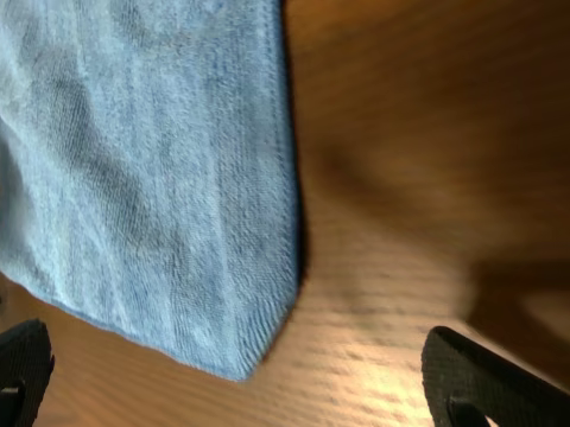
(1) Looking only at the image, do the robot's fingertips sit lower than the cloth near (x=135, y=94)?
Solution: yes
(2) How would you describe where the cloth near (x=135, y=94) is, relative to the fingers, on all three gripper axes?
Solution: 0.050m left, 0.045m up, 0.127m forward
